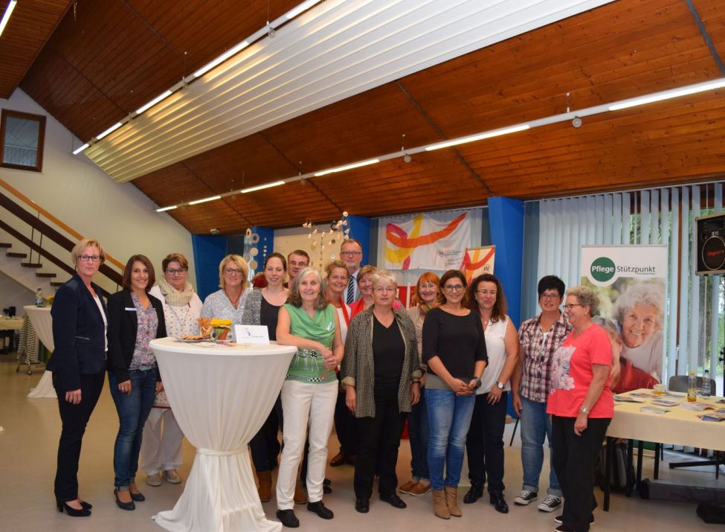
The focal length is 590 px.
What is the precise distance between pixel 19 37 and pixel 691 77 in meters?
9.33

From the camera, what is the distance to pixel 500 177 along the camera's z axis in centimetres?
734

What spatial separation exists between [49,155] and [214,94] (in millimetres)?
6479

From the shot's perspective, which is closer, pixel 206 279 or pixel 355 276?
pixel 355 276

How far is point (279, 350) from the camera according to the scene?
3002 mm

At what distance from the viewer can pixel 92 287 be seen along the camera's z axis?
3.56m

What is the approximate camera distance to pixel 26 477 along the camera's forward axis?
4012mm

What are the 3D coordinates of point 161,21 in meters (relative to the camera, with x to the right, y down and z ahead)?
(-2.61, -3.17, 7.67)

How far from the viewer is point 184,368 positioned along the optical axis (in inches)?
116

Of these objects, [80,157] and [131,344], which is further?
[80,157]

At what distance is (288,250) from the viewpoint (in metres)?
12.2

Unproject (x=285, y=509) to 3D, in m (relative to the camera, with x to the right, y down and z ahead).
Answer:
(-0.44, 1.39, 3.38)

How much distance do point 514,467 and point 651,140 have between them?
3.42 meters

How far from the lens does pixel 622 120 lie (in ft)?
18.7

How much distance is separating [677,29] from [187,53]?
5999 millimetres

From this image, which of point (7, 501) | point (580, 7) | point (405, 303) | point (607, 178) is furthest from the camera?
point (405, 303)

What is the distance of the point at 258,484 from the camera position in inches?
156

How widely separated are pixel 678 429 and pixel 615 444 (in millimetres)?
664

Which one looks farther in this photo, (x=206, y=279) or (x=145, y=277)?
(x=206, y=279)

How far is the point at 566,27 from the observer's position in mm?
5066

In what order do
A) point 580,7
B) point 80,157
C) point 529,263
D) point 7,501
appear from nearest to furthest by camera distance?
point 7,501, point 580,7, point 529,263, point 80,157

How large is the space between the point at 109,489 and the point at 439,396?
7.29ft

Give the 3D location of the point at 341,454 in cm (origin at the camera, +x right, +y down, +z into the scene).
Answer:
(-17, 150, 470)
